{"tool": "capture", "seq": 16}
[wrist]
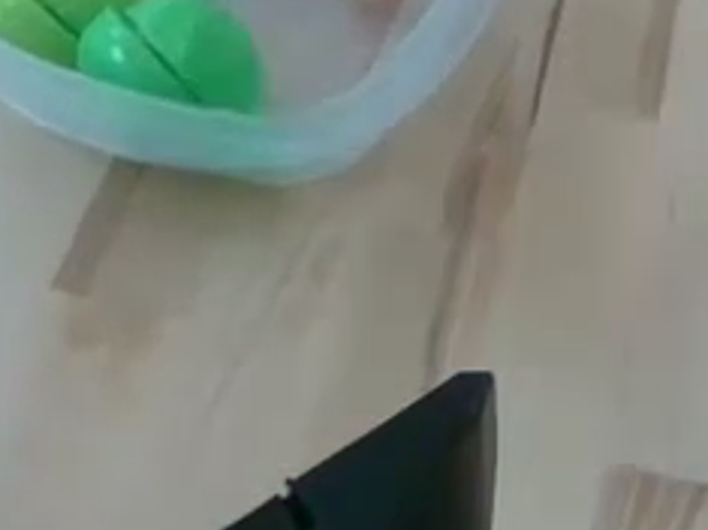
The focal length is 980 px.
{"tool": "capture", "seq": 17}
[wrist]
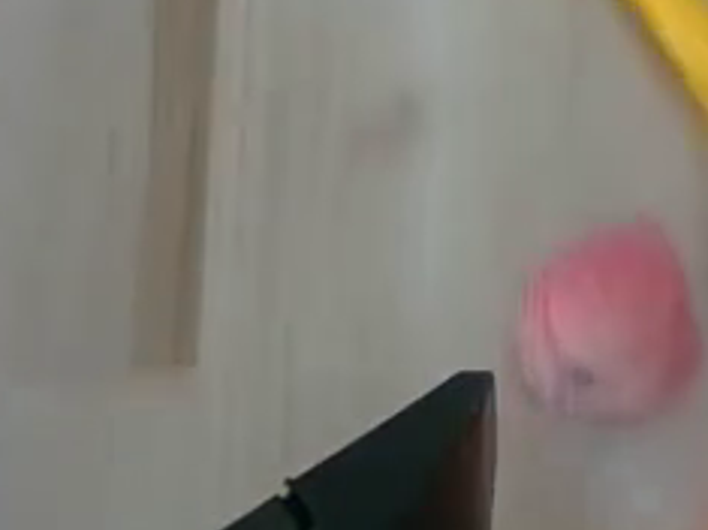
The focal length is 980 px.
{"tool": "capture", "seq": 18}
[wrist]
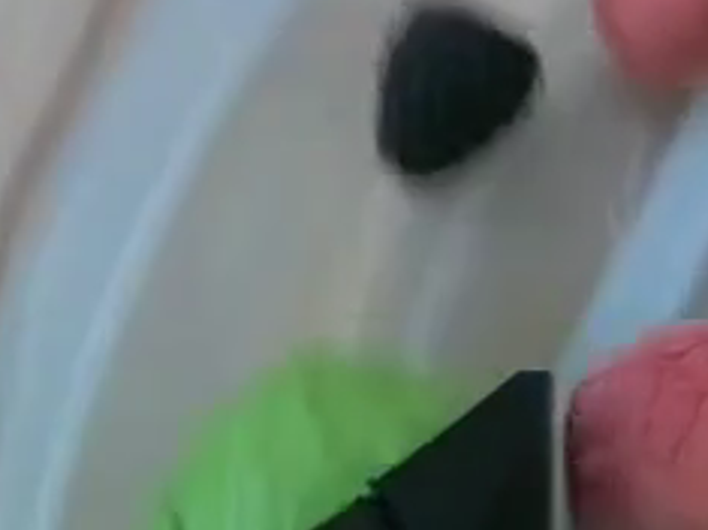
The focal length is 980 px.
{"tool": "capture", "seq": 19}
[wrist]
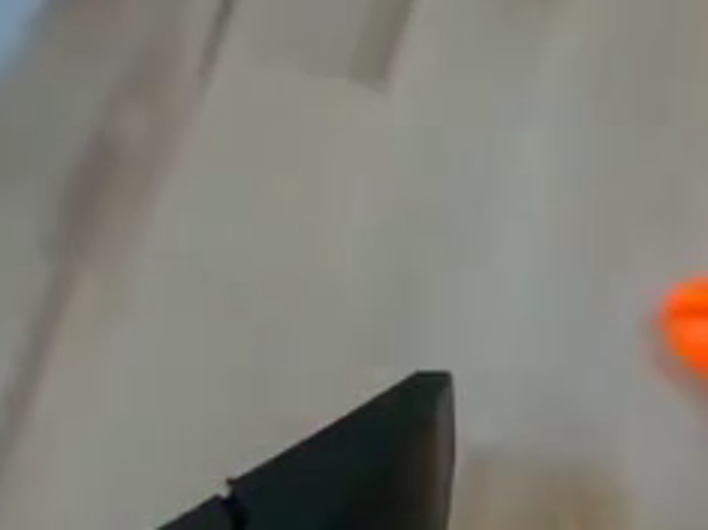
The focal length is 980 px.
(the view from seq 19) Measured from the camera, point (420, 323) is 0.24 metres away.
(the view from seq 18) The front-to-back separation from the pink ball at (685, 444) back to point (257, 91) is 0.07 metres.
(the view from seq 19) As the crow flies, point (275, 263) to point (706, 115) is 0.12 metres.
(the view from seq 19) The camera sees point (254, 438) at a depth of 0.24 metres.
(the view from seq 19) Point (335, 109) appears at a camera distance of 0.25 metres.
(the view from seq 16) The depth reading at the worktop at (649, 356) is 0.29 metres.
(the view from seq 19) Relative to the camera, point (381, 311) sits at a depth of 0.24 metres.
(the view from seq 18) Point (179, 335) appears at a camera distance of 0.16 metres.
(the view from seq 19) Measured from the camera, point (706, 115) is 0.24 metres away.
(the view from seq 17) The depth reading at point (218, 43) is 0.19 metres.
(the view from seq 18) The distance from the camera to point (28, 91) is 0.17 metres.
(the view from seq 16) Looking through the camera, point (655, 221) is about 0.31 metres away.
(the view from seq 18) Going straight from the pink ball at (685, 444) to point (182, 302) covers 0.09 metres.
